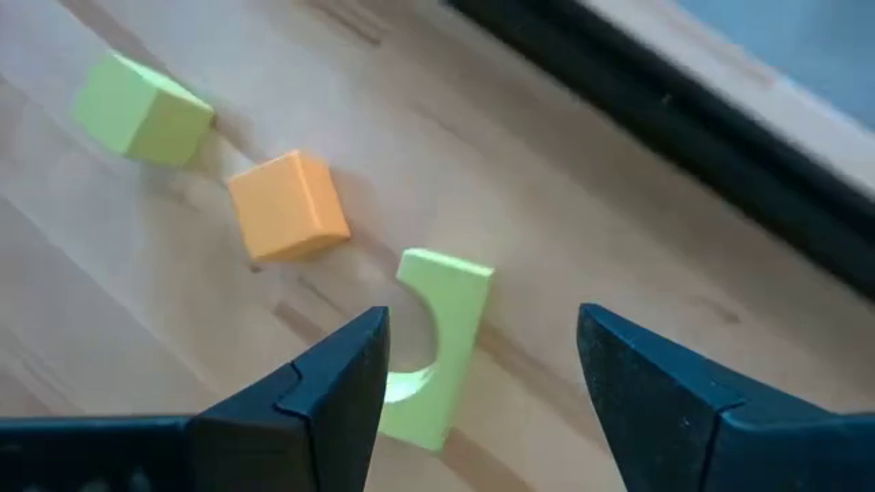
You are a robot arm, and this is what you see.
Q: Rotate the picture 270 degrees clockwise. Does the orange oblong block at (283, 193) end up below or above the light green block at (447, 279)?
A: below
Q: With pixel rows counted downward from the top edge, which has the smaller row number, the orange oblong block at (283, 193) or the light green block at (447, 279)?
A: the orange oblong block
Q: If the image were rotated 90 degrees counterclockwise, would the light green block at (447, 279) be above or below the orange oblong block at (283, 193)?
A: above
